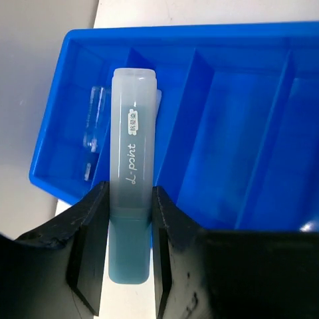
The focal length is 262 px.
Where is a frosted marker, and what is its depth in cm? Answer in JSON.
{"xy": [131, 125], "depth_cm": 13.0}
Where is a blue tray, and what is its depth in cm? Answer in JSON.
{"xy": [55, 166], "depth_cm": 34.5}
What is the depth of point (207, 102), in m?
0.296
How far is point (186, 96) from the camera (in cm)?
26.0
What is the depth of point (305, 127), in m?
0.242
